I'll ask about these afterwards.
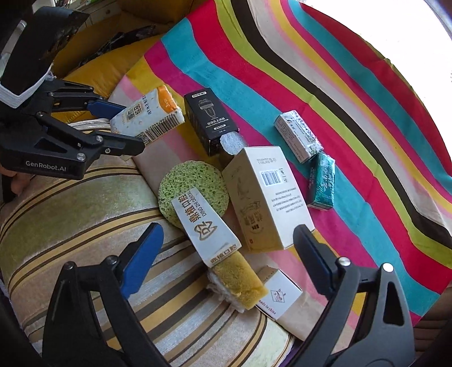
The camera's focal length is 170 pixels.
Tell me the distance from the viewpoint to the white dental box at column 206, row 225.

5.1 in

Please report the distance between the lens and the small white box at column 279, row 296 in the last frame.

5.0 in

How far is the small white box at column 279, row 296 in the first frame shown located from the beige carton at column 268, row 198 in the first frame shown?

3.8 in

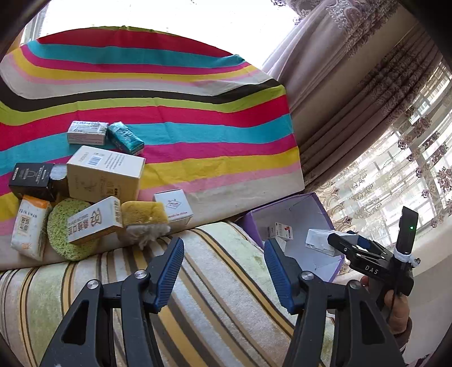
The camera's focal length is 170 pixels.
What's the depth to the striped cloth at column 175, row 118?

13.9 in

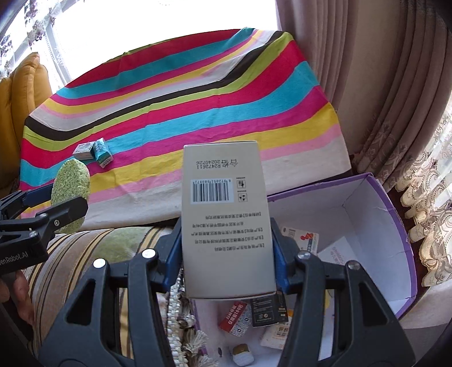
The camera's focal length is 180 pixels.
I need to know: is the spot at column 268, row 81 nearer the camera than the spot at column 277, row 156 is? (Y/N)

N

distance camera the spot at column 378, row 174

26.5 in

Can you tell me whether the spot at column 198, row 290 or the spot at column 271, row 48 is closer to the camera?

the spot at column 198, row 290

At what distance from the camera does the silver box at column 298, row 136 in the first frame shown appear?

8.4 in

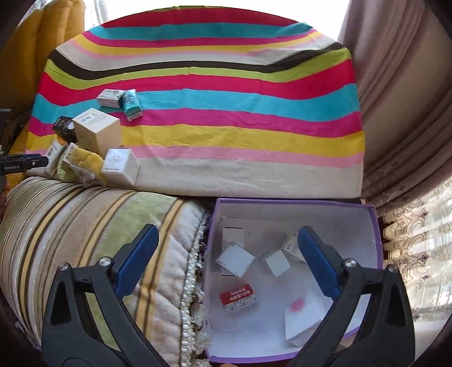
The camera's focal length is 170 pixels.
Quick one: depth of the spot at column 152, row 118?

11.3 in

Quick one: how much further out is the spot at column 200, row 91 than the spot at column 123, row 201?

6.0 in

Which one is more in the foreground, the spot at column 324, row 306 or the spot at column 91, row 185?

the spot at column 91, row 185

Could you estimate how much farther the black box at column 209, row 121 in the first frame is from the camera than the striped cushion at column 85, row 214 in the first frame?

3.0 in

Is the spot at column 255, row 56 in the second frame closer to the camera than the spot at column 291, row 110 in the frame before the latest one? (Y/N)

N

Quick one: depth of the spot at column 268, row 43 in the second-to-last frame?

12.8 in

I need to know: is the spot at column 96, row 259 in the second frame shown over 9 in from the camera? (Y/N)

N

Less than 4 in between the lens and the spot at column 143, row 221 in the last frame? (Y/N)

N

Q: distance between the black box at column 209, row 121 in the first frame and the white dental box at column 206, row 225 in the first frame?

4.6 in

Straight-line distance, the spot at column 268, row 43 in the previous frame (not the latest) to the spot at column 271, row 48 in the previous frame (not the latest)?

0.8 in

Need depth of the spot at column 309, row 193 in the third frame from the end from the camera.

18.2 in

